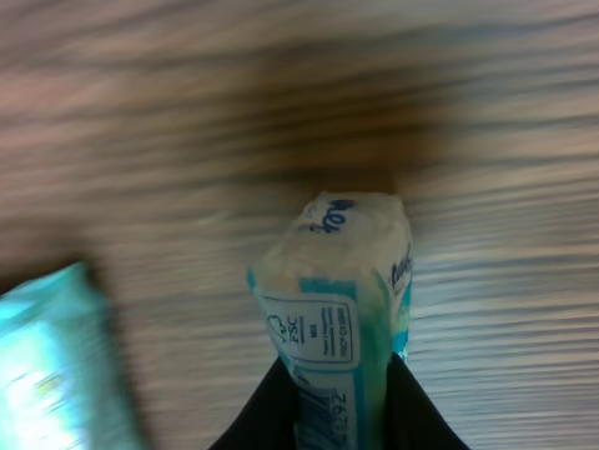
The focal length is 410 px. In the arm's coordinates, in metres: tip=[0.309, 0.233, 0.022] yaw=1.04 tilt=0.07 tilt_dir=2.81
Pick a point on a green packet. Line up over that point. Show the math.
Green packet: pixel (43, 394)
Spot straight below the gripper: (353, 371)
Gap right in the image ≈ -0.085 m
Gap up in the image ≈ -0.016 m
Image right, in the arm's axes = (cos(yaw), sin(yaw)) = (cos(1.04), sin(1.04)) = (0.506, 0.862)
Image up, in the arm's axes = (-sin(yaw), cos(yaw)) = (-0.862, 0.506)
Move = gap right × image right + gap up × image up = -0.085 × (0.506, 0.862) + (-0.016) × (-0.862, 0.506) = (-0.029, -0.081) m
Target = tip + move = (0.309, 0.233) + (-0.029, -0.081) = (0.280, 0.152) m
Length of the move = √((-0.029)² + (-0.081)²) = 0.086 m
Lined up already (within 0.02 m)? 0.086 ≥ 0.02, so no
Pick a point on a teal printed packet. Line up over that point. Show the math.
Teal printed packet: pixel (328, 280)
Spot straight below the gripper: (353, 371)
Gap right in the image ≈ -0.003 m
Gap up in the image ≈ 0.032 m
Image right, in the arm's axes = (cos(yaw), sin(yaw)) = (cos(1.04), sin(1.04)) = (0.506, 0.862)
Image up, in the arm's axes = (-sin(yaw), cos(yaw)) = (-0.862, 0.506)
Move = gap right × image right + gap up × image up = -0.003 × (0.506, 0.862) + 0.032 × (-0.862, 0.506) = (-0.029, 0.014) m
Target = tip + move = (0.309, 0.233) + (-0.029, 0.014) = (0.280, 0.247) m
Length of the move = √((-0.029)² + 0.014²) = 0.032 m
Lined up already (within 0.02 m)? 0.032 ≥ 0.02, so no
